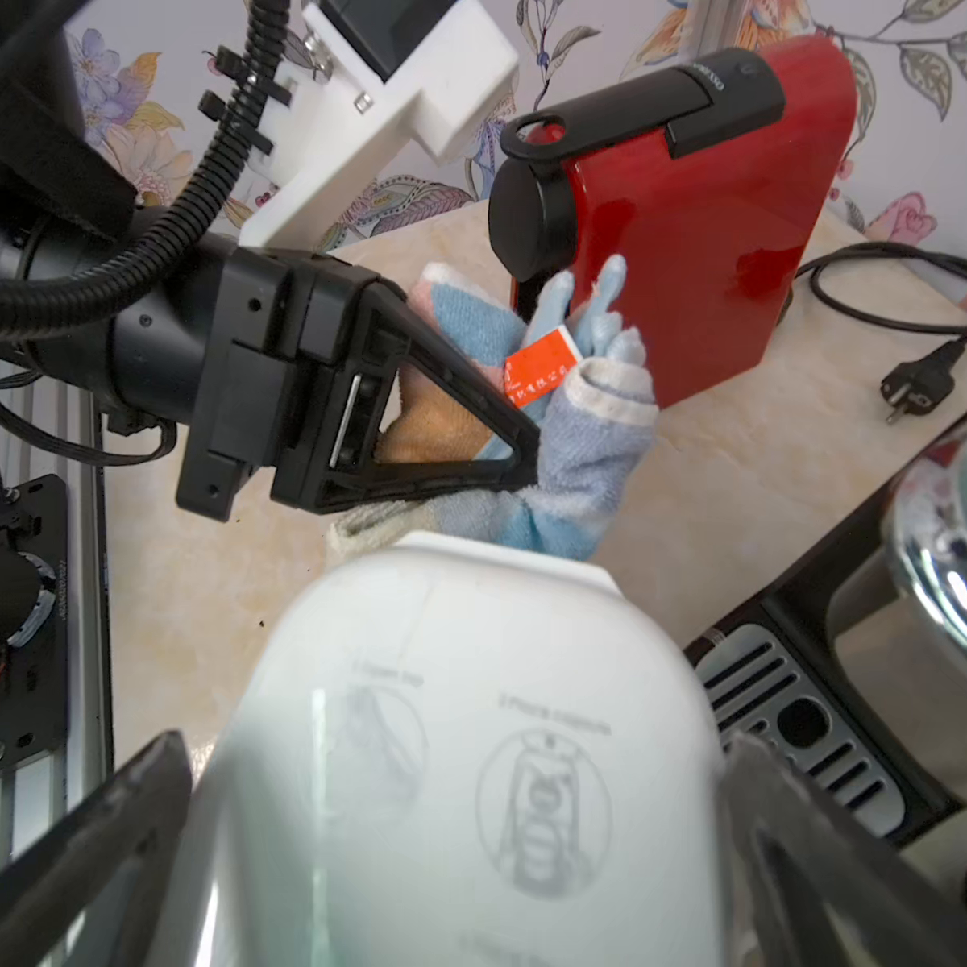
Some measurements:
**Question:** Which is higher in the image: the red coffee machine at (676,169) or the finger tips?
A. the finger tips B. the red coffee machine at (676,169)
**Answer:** B. the red coffee machine at (676,169)

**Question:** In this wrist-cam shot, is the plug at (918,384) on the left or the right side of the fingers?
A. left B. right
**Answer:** B. right

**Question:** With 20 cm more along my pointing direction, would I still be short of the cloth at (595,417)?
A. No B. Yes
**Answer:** A. No

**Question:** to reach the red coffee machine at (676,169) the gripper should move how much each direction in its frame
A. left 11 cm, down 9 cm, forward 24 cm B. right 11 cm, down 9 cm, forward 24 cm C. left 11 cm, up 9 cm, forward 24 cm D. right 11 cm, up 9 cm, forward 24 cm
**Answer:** D. right 11 cm, up 9 cm, forward 24 cm

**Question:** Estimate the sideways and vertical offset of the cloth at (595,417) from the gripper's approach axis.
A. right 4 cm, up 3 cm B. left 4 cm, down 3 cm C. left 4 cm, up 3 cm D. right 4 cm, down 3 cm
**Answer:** A. right 4 cm, up 3 cm

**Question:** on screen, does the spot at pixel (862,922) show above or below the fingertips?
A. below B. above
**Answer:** A. below

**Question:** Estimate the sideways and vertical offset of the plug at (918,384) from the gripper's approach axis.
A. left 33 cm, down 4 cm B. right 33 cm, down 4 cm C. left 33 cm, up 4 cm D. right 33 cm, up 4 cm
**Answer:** B. right 33 cm, down 4 cm

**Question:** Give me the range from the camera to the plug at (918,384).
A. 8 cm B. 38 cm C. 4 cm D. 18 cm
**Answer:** B. 38 cm

